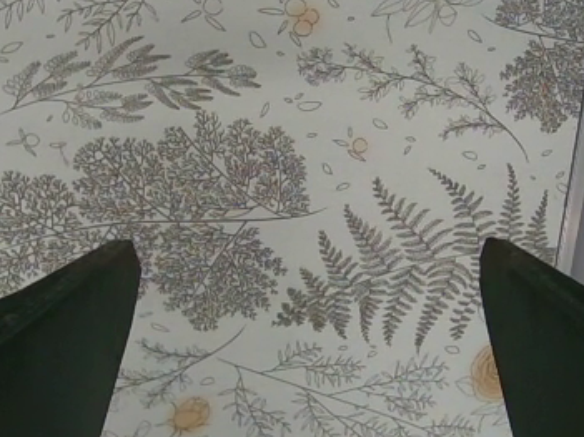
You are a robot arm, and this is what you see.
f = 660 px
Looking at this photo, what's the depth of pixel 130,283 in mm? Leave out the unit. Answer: 144
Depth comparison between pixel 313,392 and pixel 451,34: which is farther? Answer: pixel 313,392
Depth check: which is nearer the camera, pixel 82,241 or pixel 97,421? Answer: pixel 97,421
